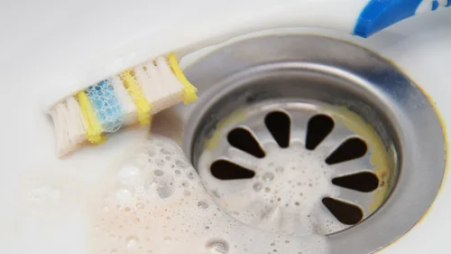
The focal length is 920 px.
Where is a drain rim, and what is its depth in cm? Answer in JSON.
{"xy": [365, 78], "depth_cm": 20.1}
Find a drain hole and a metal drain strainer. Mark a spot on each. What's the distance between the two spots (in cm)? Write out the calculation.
Drain hole: pixel (358, 182), depth ≈ 20.2 cm
Metal drain strainer: pixel (314, 141), depth ≈ 21.0 cm
Difference in the image plane ≈ 1.3 cm
Depth difference = 21.0 - 20.2 = 0.8 cm
Distance = sqrt(difference in the image plane^2 + depth difference^2) = sqrt(1.3^2 + 0.8^2) = 1.5 cm
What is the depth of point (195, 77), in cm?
20.2
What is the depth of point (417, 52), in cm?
20.0
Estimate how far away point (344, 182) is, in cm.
20.3
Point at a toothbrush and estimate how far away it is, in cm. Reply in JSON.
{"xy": [119, 102], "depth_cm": 18.9}
